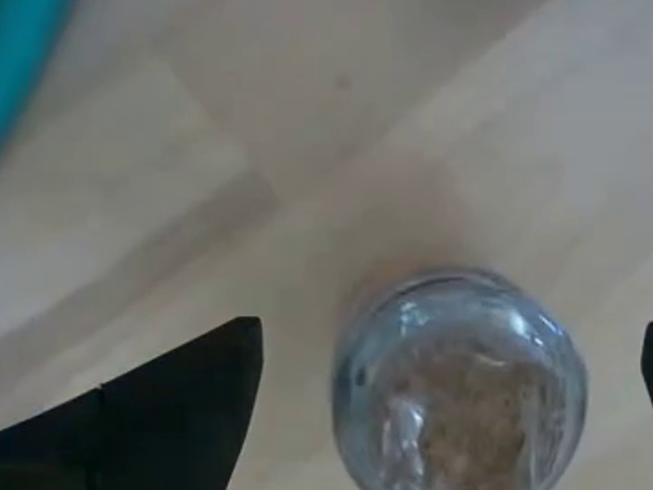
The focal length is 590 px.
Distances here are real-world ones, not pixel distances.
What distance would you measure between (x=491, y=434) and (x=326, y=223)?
6.7cm

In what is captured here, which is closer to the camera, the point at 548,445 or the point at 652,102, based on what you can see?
the point at 548,445

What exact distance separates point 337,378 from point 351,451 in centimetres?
1.1

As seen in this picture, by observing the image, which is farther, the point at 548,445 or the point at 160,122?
the point at 160,122

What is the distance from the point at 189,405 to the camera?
8.1 centimetres

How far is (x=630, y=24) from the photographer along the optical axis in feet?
0.414

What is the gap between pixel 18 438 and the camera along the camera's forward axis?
66 mm

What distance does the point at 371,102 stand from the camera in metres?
0.132

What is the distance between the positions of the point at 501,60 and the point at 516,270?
49 mm

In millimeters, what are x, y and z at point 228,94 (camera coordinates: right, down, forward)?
(-21, -33, 133)

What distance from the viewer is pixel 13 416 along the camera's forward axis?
14.4cm

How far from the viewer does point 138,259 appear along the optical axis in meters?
0.139

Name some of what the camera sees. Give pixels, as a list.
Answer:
- small clear glass jar (456, 427)

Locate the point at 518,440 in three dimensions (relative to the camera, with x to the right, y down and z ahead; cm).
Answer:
(2.8, 2.8, 8.2)

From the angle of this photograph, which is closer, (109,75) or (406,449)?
(406,449)

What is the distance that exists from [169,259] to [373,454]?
0.072 metres

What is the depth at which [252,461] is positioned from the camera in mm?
143

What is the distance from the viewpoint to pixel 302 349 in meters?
0.139
